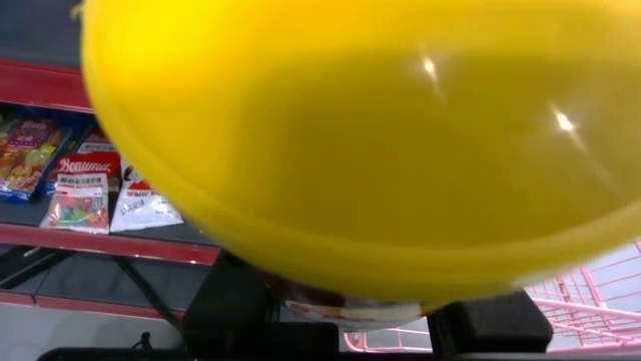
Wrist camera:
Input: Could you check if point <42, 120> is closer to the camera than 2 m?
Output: yes
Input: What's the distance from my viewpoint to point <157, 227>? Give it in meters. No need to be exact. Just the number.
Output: 0.66
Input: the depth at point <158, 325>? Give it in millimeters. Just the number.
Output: 1005
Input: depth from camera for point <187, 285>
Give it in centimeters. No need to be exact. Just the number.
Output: 99
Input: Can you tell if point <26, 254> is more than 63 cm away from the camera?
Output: yes
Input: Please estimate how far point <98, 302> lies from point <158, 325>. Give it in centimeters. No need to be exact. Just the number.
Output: 18
